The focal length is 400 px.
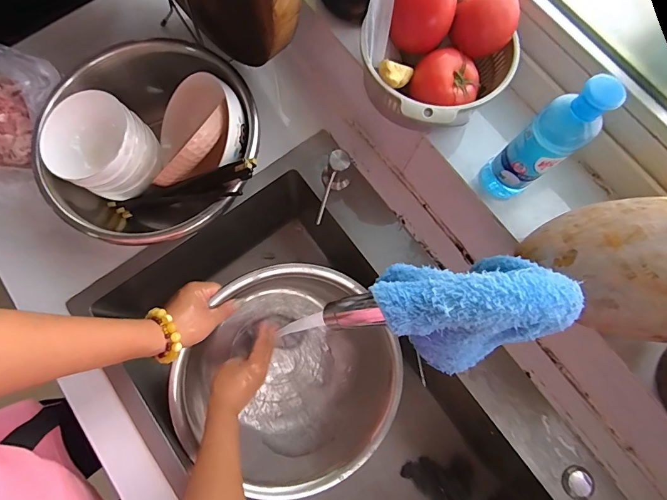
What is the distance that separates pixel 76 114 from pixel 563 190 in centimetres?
61.4

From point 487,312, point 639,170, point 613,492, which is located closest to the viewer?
point 487,312

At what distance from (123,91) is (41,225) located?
0.736 ft

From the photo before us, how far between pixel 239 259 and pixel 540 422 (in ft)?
1.73

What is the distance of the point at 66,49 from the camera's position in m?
0.63

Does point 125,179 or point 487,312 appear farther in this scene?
point 125,179

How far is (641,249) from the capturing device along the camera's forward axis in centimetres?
34.9

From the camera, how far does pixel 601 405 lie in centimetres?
54.7

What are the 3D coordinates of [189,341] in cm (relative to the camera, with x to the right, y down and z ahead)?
(-18.6, 11.7, 49.8)

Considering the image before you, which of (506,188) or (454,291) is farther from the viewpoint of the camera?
(506,188)

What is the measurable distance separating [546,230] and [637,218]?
6.6 cm

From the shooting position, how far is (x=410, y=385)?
0.70 metres

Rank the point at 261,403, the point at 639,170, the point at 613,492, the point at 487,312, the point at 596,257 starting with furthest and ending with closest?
the point at 261,403
the point at 613,492
the point at 639,170
the point at 596,257
the point at 487,312

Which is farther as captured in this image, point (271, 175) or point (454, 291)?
point (271, 175)

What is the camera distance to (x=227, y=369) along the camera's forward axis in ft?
1.85

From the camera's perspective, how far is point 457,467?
65.7cm

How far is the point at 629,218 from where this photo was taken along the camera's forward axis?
0.37 meters

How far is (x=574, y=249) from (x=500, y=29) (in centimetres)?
23.3

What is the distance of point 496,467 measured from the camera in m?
0.68

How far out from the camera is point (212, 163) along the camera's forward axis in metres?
0.48

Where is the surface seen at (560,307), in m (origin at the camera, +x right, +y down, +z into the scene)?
(0.136, 0.035, 0.255)

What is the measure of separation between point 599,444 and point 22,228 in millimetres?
836

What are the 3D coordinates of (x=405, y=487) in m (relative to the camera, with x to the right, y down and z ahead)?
(0.115, 0.393, 0.673)
